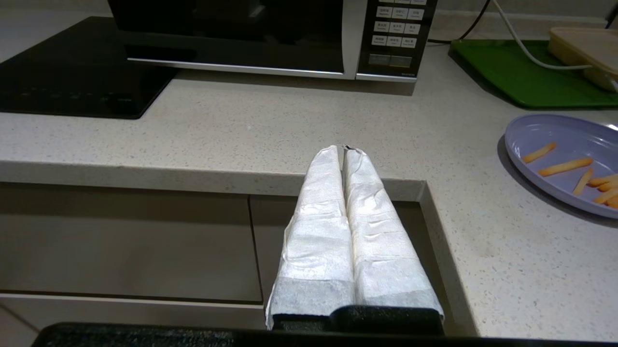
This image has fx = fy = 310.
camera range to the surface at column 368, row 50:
470 mm
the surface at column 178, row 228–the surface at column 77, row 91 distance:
285 mm
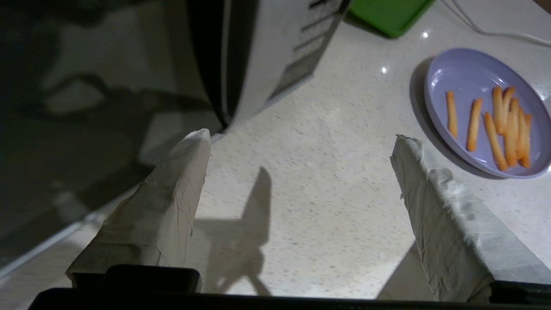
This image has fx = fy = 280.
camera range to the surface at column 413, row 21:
408 mm
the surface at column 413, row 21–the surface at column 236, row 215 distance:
384 mm
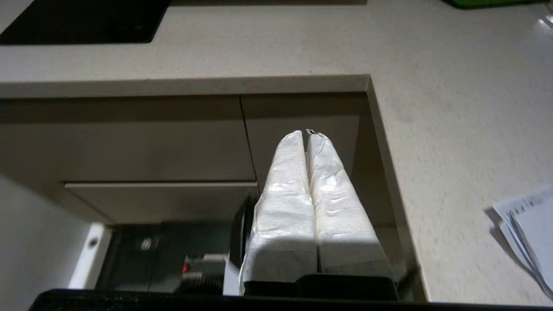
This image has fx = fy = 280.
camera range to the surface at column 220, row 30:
549 mm
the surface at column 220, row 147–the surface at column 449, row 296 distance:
529 mm
